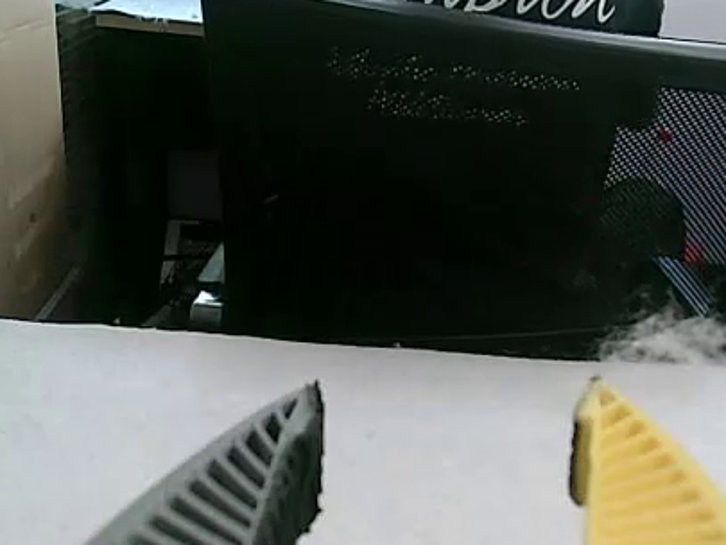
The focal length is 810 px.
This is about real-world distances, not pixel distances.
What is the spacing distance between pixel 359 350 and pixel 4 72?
0.859 metres

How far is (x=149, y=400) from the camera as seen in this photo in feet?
1.316

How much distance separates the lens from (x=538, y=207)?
575 millimetres

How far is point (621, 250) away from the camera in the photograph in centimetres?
61.2

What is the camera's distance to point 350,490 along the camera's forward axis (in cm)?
35.8

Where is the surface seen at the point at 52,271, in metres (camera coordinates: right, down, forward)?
(-0.498, -0.002, 1.320)

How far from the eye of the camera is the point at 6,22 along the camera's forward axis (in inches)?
42.86

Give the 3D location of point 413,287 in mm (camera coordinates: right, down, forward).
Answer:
(40, 12, 635)

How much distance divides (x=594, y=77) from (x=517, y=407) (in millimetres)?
198

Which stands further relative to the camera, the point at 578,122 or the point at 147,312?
the point at 147,312

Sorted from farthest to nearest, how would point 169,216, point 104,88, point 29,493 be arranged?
point 169,216
point 104,88
point 29,493

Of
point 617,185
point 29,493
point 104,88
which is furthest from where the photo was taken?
point 104,88

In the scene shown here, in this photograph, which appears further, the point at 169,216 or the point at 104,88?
the point at 169,216

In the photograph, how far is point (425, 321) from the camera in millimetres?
653

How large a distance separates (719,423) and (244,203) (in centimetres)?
36.5

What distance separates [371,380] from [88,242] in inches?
46.00

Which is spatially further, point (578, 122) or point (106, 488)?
point (578, 122)

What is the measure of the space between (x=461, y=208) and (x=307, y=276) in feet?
0.468

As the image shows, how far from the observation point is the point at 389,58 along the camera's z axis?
0.484 metres

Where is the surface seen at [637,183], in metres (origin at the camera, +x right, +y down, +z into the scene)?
(0.193, -0.062, 0.560)

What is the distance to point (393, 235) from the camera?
604 mm

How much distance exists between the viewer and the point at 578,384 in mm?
447

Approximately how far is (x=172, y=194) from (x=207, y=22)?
1.521 m
